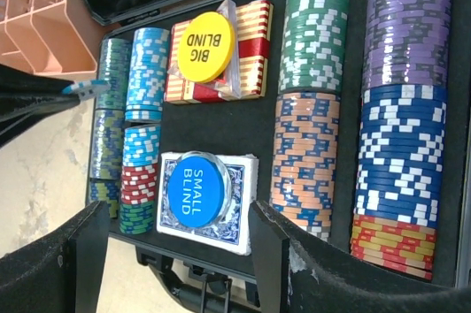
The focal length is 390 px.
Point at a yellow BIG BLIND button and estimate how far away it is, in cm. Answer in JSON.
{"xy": [207, 40], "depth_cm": 26.7}
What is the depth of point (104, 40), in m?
0.375
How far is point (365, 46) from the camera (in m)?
0.209
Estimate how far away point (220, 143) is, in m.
0.284
